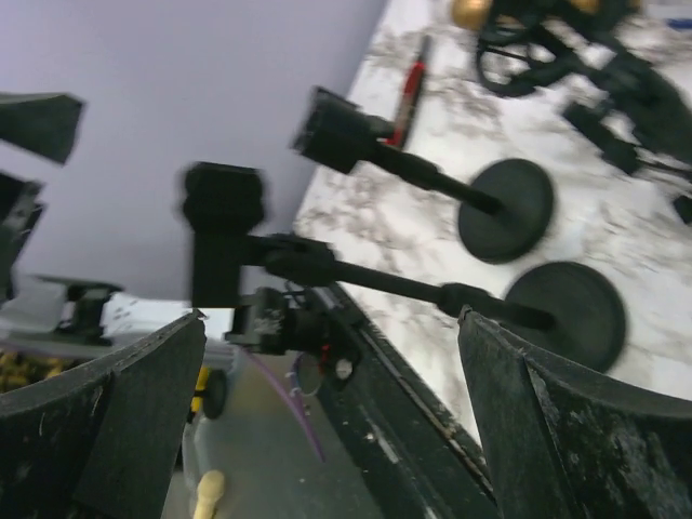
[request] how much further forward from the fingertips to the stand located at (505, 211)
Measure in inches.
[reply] 8.8 inches
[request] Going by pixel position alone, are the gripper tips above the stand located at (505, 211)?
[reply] no
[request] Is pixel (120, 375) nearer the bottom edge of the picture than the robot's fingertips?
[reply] yes
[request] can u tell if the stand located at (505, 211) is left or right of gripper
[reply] right
